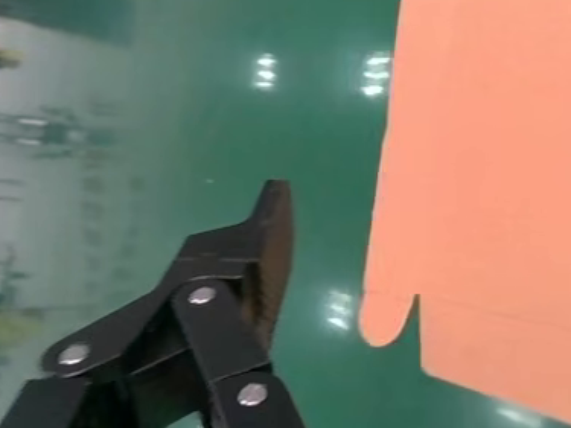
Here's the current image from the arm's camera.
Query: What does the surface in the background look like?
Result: It is a smooth, shiny green surface that reflects bright lights.
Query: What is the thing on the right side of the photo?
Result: A flat salmon-orange sheet with a rounded tab
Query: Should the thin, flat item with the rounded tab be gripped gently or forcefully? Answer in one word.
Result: Gently
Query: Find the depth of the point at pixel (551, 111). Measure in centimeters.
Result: 38.5
